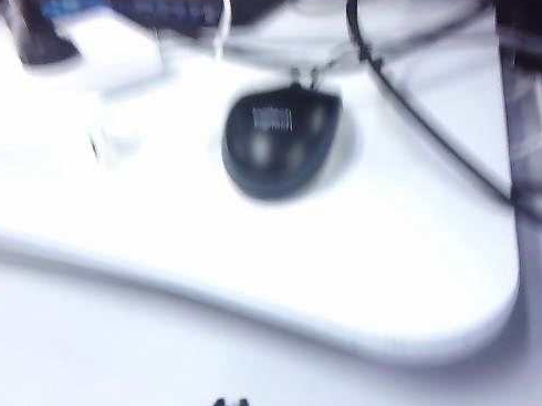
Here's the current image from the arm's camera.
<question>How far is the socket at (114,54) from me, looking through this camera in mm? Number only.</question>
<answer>364</answer>
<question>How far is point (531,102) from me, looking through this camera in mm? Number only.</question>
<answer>407</answer>
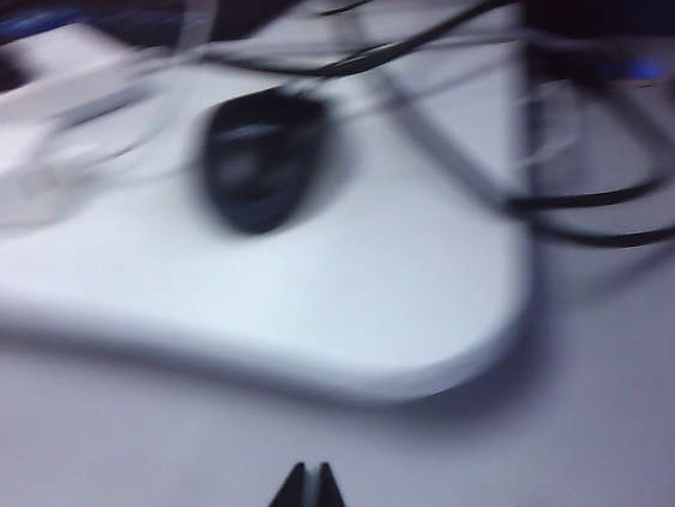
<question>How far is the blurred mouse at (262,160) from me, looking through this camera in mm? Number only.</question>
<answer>237</answer>
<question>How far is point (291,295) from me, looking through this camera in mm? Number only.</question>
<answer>210</answer>
